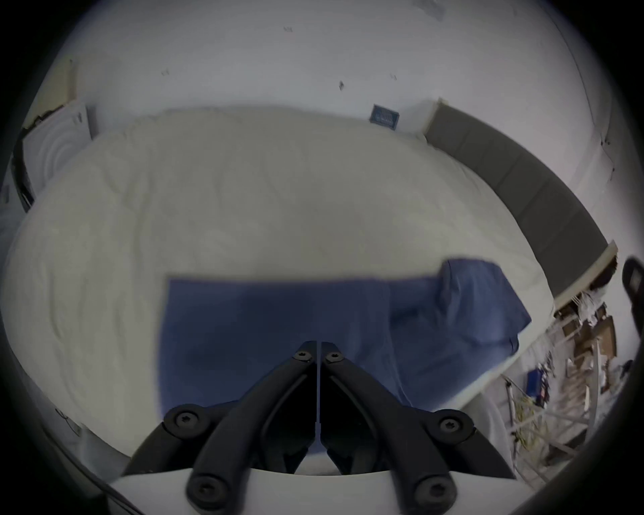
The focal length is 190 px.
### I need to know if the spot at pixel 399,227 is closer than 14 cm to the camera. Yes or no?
No

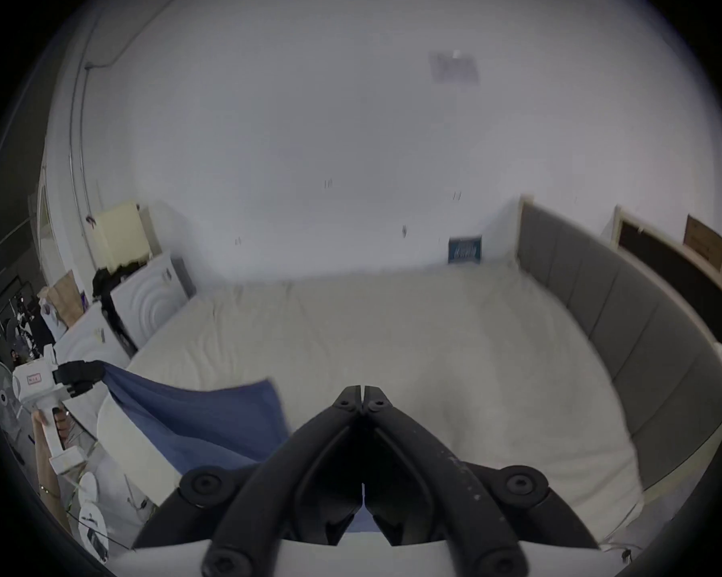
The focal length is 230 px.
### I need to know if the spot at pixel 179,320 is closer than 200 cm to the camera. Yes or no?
Yes

